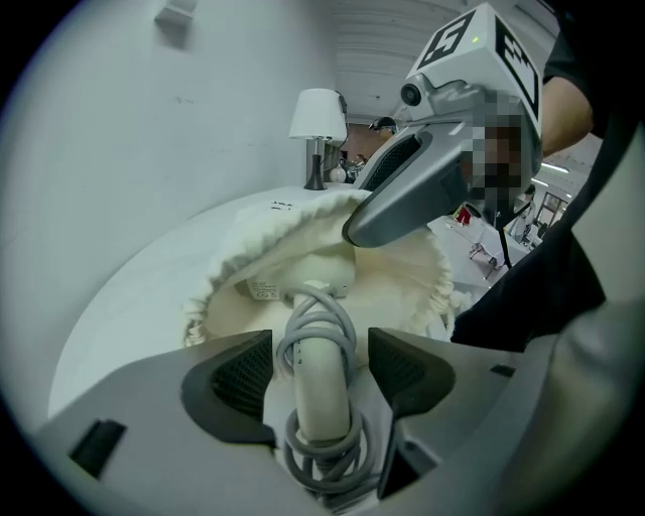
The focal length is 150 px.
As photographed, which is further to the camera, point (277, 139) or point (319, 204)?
point (277, 139)

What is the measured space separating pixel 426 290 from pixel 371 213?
0.333ft

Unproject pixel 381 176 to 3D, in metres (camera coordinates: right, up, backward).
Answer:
(0.046, 0.064, -0.107)

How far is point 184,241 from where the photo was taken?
24.1 centimetres

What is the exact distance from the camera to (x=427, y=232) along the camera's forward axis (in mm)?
97

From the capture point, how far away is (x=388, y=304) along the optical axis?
0.490ft

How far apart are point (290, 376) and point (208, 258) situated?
0.699 feet

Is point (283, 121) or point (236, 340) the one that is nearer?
point (236, 340)

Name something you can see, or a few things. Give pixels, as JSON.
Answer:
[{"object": "hair dryer", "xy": [324, 403]}]

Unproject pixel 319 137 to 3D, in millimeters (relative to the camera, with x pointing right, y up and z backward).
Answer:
(-9, 392, -419)

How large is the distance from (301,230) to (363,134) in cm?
548.9

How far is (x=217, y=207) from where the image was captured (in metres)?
0.390

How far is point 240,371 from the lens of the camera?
0.050 m

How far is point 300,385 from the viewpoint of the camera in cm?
6.9

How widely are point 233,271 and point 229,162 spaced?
51.6 centimetres

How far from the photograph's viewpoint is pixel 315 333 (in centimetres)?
9.4

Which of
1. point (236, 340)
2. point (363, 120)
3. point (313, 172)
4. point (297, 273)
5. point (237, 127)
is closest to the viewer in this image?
point (236, 340)

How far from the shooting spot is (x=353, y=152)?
417.5 centimetres
